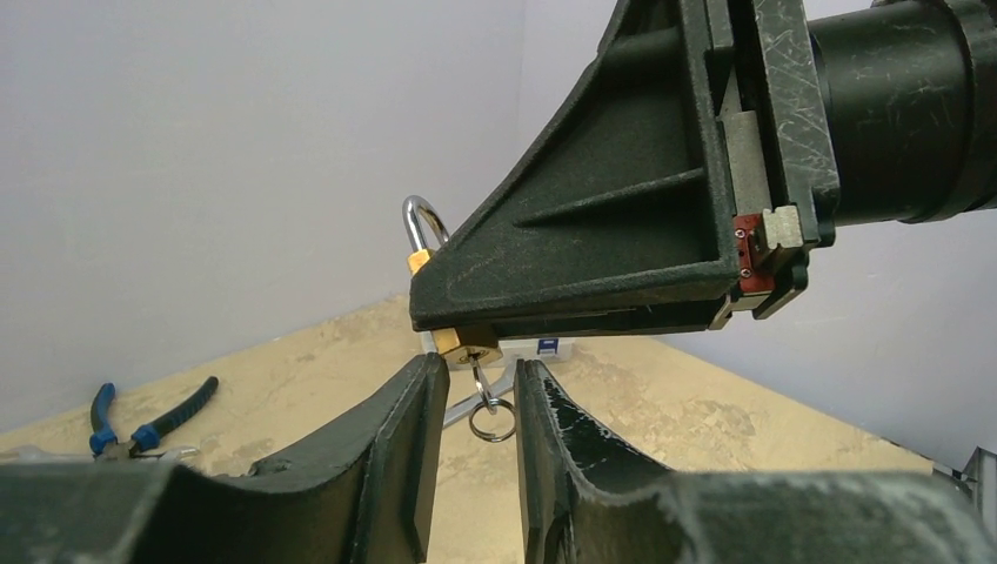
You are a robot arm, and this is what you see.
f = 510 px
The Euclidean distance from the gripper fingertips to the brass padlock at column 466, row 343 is 0.014 m.
